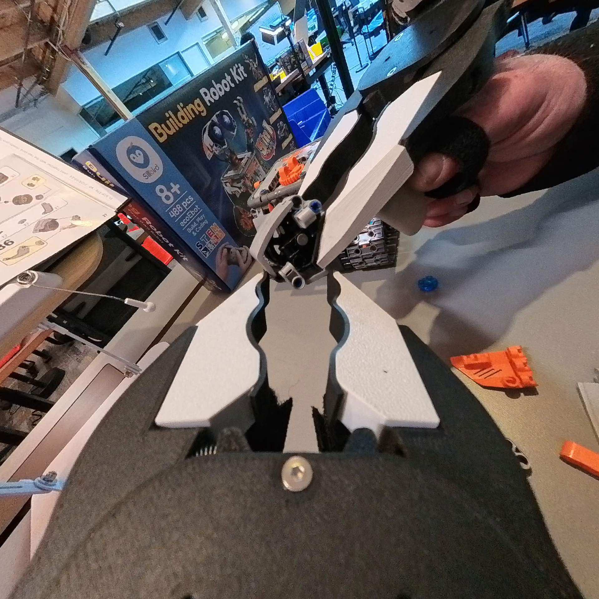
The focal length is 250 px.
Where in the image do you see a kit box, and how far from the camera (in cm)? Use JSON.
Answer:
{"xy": [194, 178], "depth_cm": 32.4}

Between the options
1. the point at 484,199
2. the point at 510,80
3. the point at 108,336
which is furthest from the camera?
the point at 108,336

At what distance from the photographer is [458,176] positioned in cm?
13.4

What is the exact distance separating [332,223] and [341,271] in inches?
6.81

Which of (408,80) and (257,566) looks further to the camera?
(408,80)

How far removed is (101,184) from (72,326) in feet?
4.19

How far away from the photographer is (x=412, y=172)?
13.1cm

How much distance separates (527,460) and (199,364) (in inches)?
6.63

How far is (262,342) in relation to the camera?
286mm

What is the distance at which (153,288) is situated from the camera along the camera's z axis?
141.1cm

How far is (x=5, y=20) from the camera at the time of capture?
153.76 inches

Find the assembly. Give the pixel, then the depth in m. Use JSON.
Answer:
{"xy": [291, 246], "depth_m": 0.129}

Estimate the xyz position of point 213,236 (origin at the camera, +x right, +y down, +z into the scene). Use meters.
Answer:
(-0.121, -0.088, 0.354)

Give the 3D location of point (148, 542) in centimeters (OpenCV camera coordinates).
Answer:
(-2.4, 4.0, 4.1)

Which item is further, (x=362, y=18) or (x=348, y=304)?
(x=362, y=18)

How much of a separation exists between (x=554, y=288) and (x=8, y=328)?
0.41 metres

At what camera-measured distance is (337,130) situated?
0.17 metres

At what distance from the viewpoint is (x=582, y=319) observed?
158 mm

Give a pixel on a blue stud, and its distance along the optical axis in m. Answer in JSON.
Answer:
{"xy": [427, 284], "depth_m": 0.220}

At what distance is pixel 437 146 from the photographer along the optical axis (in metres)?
0.12
